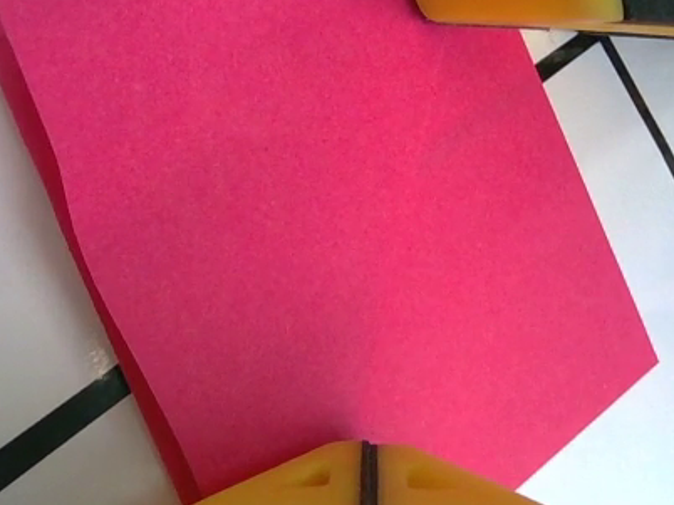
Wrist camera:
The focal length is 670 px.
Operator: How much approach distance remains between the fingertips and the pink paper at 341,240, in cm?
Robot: approximately 2.3 centimeters
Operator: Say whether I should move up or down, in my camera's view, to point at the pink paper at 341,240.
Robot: up
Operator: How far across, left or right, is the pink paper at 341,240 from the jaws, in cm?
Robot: 0.4 centimeters left
